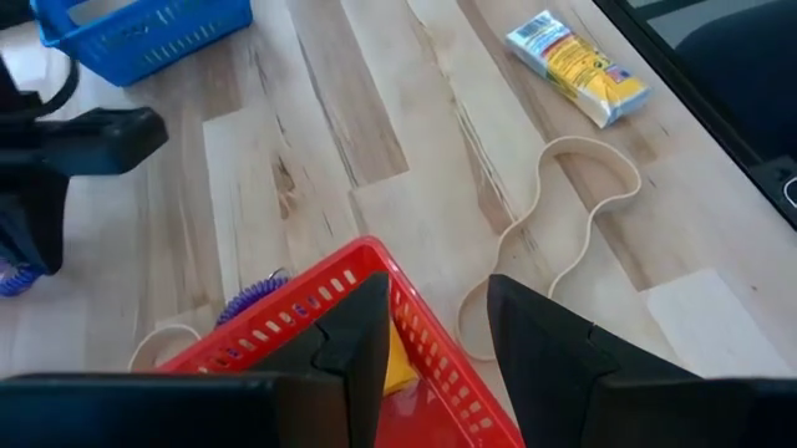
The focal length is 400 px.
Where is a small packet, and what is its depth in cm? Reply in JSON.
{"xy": [593, 81], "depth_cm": 25.0}
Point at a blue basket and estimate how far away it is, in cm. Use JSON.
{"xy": [140, 39], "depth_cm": 30.2}
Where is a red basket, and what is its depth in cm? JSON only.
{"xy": [446, 415], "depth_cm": 19.7}
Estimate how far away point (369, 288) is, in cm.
9.5
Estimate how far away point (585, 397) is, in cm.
6.1
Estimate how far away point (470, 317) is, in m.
0.218
